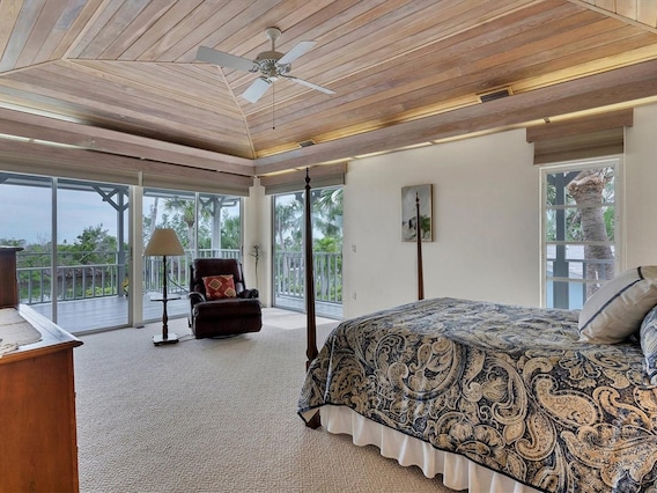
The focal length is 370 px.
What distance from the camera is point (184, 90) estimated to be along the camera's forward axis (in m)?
4.20

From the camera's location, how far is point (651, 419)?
125 cm

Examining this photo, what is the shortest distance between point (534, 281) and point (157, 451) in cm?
354

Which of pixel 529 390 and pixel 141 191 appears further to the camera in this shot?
pixel 141 191

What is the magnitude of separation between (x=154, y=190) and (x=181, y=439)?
425cm

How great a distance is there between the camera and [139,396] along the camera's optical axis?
9.49 feet

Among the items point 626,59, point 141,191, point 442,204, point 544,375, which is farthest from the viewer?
point 141,191

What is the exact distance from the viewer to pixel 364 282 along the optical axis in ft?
17.0

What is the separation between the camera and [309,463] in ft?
6.58

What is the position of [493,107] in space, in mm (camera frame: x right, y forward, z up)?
(1689, 3692, 1426)

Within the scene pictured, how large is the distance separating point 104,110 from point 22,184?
1.35 metres

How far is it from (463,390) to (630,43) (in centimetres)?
304

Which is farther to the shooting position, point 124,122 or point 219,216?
point 219,216

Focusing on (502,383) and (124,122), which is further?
(124,122)

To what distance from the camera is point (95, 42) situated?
3.09m

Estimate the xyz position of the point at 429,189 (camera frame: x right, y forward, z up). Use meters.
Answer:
(1.24, 4.45, 0.70)

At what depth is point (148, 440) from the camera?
2252 millimetres

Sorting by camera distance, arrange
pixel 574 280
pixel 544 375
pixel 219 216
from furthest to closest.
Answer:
pixel 219 216 > pixel 574 280 > pixel 544 375

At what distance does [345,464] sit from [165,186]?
15.6 ft

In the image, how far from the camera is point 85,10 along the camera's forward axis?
8.53ft

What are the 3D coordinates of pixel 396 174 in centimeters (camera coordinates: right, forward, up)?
(90, 483, 96)

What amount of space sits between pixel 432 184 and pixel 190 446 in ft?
11.9

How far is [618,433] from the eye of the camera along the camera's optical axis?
1295 mm
